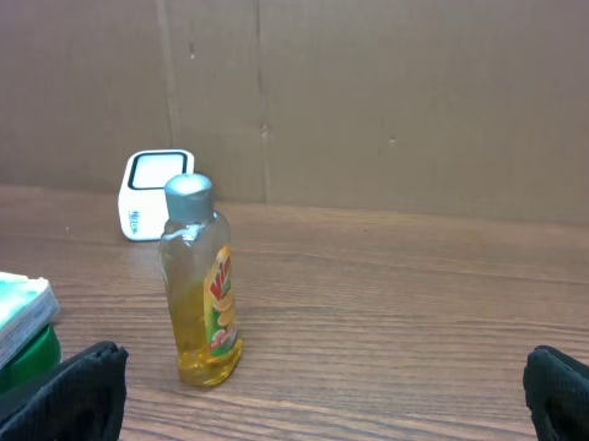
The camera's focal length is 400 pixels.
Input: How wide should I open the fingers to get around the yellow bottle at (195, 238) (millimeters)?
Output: I'd say 46 mm.
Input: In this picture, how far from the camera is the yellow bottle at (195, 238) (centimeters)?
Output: Estimated at 27.1 cm.
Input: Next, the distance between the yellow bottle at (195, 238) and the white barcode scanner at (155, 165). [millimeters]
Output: roughly 328 mm
